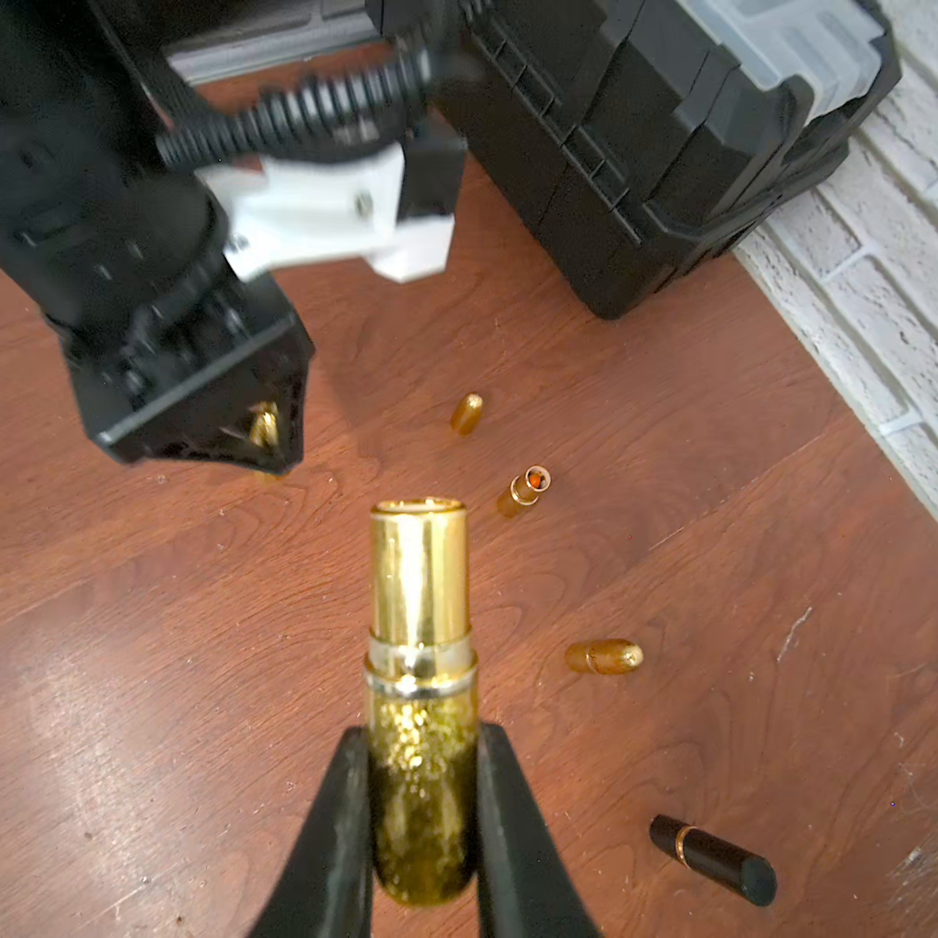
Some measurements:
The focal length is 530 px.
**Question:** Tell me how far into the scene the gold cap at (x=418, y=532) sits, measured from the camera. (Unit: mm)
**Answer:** Around 81 mm.

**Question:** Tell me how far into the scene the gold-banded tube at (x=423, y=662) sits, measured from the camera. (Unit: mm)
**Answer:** Around 80 mm.

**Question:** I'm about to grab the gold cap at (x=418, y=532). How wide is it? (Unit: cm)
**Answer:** Around 1.5 cm.

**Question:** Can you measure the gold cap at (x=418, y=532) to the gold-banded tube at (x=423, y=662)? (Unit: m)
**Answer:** Around 0.018 m.

